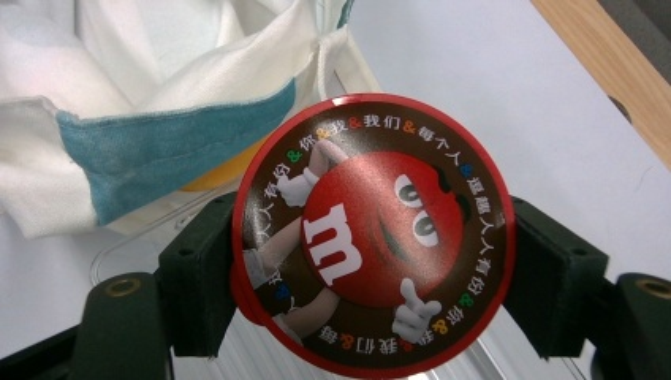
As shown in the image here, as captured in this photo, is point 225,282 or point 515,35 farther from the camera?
point 515,35

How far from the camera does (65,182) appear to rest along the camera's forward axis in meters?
0.14

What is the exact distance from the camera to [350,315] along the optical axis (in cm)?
7.8

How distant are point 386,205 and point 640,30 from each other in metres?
1.48

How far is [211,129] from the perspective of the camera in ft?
0.45

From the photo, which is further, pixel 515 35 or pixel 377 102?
pixel 515 35

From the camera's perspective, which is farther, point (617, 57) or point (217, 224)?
point (617, 57)

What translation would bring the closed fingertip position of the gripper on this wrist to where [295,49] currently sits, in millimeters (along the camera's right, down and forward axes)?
(-27, -74, 47)

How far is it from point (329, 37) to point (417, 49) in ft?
0.48

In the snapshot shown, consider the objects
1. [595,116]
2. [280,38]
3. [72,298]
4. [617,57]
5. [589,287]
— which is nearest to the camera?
[589,287]

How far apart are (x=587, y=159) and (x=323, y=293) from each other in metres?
0.28

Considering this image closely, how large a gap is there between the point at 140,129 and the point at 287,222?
77 mm

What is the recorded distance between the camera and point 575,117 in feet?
0.91

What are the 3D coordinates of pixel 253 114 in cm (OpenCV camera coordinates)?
(-3.3, -3.1, 14.1)

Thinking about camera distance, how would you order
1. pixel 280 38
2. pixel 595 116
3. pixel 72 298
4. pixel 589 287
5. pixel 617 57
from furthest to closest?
pixel 617 57, pixel 595 116, pixel 72 298, pixel 280 38, pixel 589 287

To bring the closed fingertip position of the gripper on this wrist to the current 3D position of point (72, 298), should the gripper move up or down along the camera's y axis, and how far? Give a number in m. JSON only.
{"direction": "down", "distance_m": 0.056}

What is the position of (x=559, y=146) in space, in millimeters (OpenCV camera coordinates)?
(179, -35, 270)

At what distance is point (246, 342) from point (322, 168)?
0.542 ft

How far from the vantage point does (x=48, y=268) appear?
20.4 cm

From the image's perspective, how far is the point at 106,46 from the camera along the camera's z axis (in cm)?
24.3

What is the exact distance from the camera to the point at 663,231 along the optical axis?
262mm

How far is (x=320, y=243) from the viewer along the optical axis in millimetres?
79

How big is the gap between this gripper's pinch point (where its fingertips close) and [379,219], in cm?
3.3

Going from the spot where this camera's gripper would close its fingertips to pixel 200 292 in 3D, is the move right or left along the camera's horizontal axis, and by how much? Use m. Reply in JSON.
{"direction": "left", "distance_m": 0.035}

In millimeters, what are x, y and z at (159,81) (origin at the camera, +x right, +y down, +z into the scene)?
(-123, -77, 241)

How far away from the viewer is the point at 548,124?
27.4cm

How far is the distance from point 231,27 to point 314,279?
0.22m
